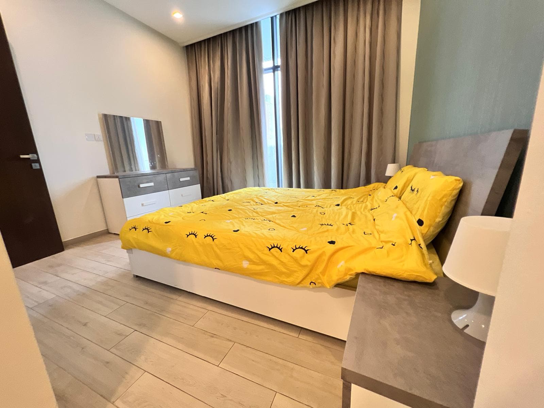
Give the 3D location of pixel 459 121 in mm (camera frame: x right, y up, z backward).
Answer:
(1128, 495, -1337)

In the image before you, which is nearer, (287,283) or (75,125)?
(287,283)

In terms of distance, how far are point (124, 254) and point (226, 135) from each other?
228 centimetres

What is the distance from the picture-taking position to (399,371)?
57 centimetres

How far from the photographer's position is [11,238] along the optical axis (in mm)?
2107

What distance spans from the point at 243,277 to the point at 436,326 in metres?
0.96

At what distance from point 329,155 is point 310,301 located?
2333 millimetres

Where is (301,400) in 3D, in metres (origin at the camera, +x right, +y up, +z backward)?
(0.12, -0.82, -0.92)

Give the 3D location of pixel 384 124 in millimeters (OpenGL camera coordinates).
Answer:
(1374, 972, -2713)

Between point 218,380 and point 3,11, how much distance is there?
3.59 m

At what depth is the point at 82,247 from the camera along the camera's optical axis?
101 inches

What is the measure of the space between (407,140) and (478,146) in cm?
195

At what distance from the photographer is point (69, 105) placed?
8.25 ft

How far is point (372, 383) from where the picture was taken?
56 cm

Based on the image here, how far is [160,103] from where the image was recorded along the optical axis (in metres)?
3.53

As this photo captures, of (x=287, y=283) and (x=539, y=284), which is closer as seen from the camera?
(x=539, y=284)

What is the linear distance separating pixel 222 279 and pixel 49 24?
3.24 metres

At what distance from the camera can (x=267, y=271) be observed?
1241 millimetres

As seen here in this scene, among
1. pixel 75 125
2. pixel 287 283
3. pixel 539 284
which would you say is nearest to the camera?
pixel 539 284

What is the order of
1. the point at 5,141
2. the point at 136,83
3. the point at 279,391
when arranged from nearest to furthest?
the point at 279,391
the point at 5,141
the point at 136,83

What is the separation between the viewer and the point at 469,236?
58 centimetres

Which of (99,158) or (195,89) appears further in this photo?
(195,89)

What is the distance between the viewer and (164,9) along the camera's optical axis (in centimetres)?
280
